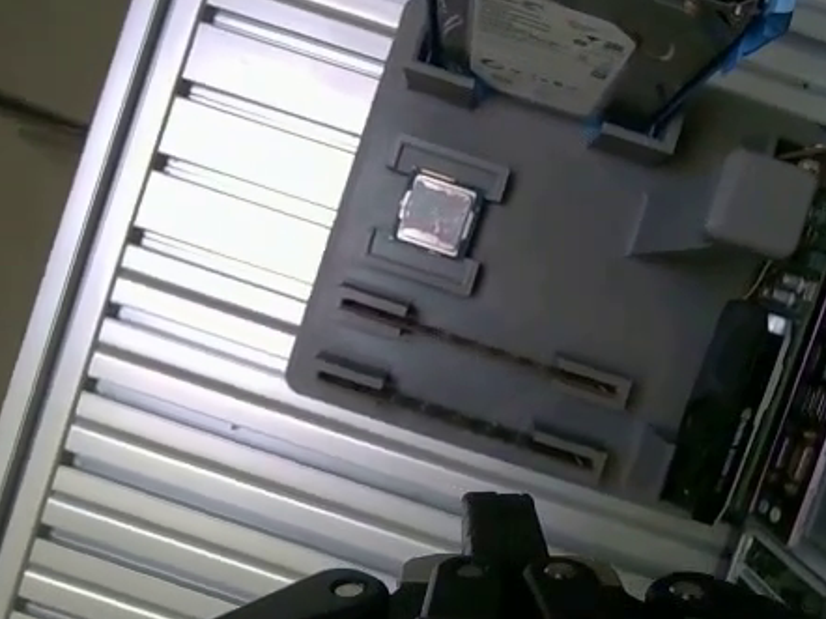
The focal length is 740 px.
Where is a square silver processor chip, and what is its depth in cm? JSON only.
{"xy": [438, 210], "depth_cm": 35.1}
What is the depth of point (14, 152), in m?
1.182
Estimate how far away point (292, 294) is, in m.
0.372
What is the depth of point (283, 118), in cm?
37.0
